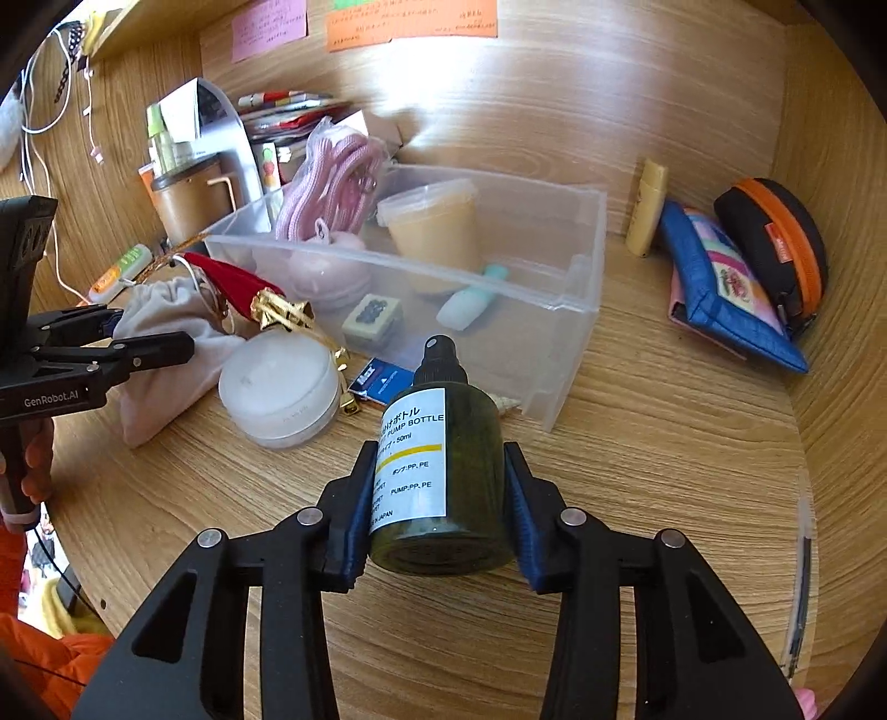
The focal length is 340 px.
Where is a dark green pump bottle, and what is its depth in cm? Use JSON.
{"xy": [472, 471], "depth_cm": 8.4}
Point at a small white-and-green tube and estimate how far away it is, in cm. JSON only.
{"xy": [469, 299], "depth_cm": 13.3}
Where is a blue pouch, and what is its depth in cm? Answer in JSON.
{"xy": [710, 288], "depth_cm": 16.5}
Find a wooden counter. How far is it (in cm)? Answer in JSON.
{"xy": [638, 443], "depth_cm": 15.8}
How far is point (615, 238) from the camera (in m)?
0.325
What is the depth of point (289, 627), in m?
0.043
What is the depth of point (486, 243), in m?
0.277
